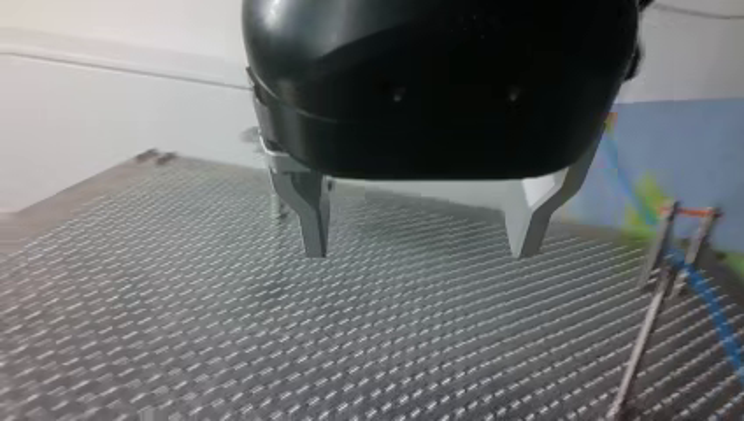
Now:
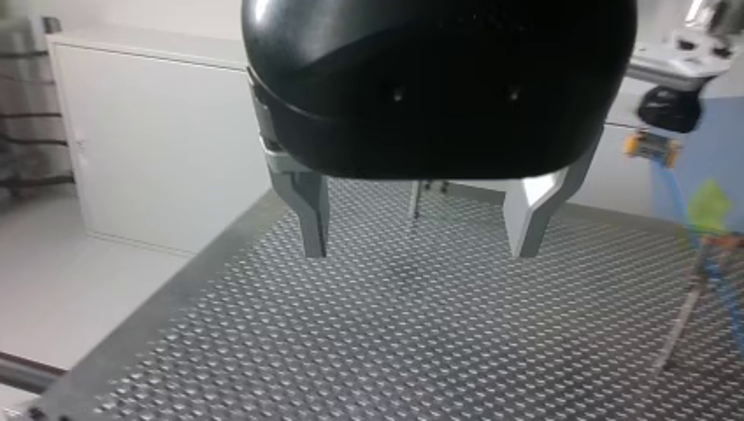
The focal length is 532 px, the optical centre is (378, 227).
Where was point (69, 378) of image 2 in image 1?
out of view
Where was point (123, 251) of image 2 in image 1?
out of view
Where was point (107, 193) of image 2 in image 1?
out of view
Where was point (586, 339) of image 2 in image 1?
[502, 378]
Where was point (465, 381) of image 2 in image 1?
out of view
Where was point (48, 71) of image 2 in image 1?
out of view
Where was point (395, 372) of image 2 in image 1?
out of view
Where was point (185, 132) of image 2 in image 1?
[43, 146]
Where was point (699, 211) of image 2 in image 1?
[640, 213]
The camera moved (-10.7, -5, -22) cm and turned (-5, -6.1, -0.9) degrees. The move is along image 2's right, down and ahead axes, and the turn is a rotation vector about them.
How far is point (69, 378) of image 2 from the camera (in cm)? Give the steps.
Same point in image 1: out of view, so can't triangulate
Depth ≈ 51.3 cm
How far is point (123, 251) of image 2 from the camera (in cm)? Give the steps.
Same point in image 1: out of view, so can't triangulate
Depth ≈ 194.1 cm
